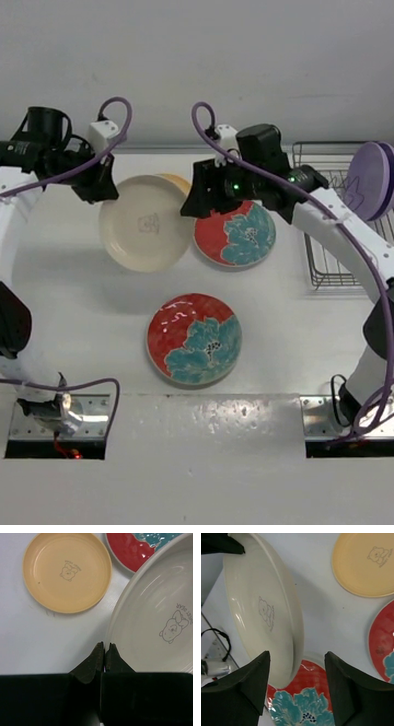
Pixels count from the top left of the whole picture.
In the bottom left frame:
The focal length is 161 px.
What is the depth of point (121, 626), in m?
0.150
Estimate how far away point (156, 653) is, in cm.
19.0
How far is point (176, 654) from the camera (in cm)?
20.5
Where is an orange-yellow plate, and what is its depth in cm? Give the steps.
Position in the image: (67, 568)
Endpoints: (23, 571), (111, 571)
Size in pixels = 111 - 23 = 88 px
Actual size ≈ 19.8 cm
Distance from the camera = focal length × actual size / size in pixels = 161 × 19.8 / 88 = 36.2 cm
